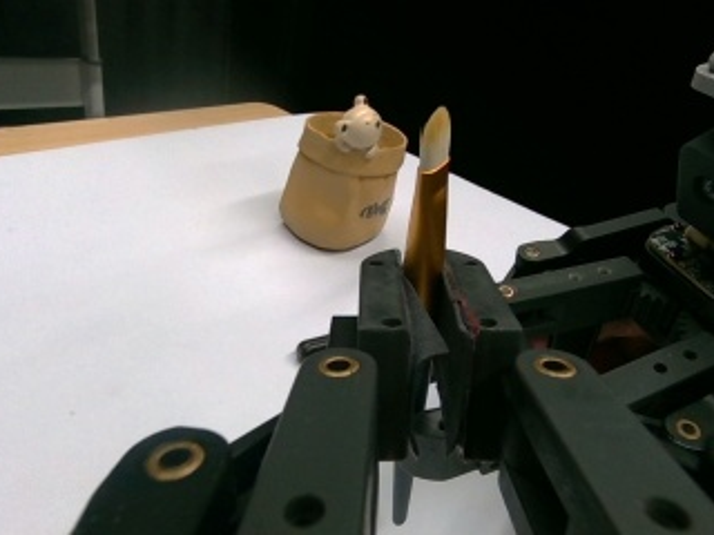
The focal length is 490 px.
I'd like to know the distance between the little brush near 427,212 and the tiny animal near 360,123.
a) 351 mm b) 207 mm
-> b)
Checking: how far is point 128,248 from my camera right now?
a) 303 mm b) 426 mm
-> a)
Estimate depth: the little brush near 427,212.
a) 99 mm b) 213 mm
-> a)
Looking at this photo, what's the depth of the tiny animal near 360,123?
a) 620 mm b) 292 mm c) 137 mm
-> b)
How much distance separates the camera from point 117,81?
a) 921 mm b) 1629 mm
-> b)
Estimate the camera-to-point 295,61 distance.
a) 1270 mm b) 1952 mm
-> a)
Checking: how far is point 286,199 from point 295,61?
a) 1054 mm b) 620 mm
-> a)
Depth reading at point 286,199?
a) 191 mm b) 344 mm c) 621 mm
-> b)
